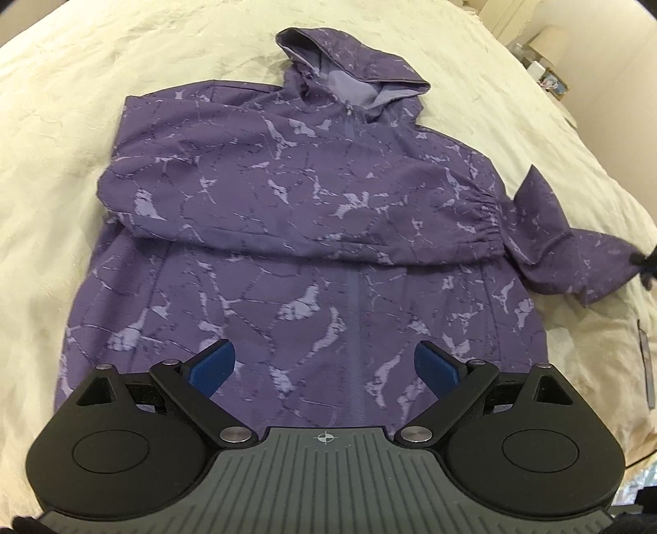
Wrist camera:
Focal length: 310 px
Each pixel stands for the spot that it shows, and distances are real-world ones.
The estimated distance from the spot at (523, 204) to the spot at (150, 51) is 55.4 centimeters.
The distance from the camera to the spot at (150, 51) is 29.2 centimeters.
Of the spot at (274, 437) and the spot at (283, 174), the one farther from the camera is the spot at (283, 174).
